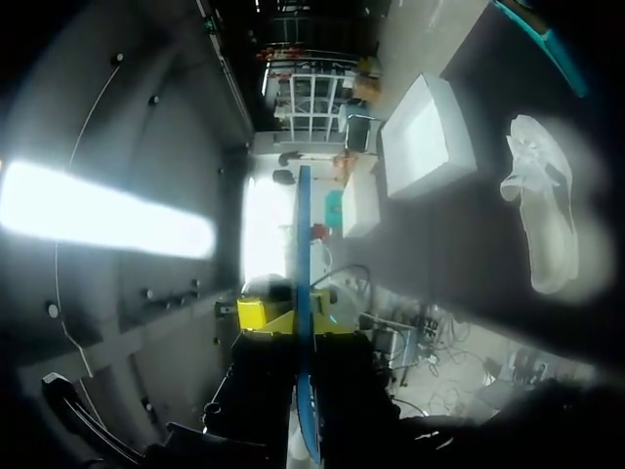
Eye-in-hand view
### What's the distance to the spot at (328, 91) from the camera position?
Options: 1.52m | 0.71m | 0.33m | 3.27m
3.27m

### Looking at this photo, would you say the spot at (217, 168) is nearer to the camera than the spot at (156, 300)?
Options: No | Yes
No

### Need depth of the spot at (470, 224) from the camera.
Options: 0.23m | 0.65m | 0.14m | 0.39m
0.39m

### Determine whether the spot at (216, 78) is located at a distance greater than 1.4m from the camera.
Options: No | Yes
Yes

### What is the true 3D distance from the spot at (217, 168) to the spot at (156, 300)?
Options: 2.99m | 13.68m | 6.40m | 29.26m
2.99m

